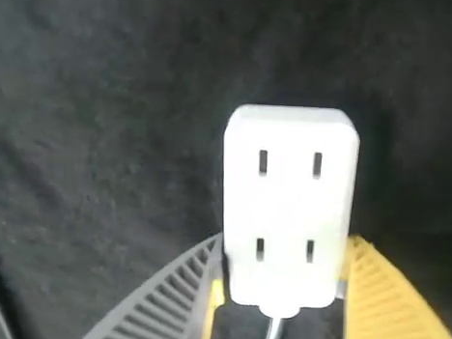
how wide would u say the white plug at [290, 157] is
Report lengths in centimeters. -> about 3.6 centimeters
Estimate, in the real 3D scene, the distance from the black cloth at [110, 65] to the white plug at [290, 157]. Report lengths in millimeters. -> about 83 millimeters
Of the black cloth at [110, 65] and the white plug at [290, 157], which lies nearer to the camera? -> the white plug
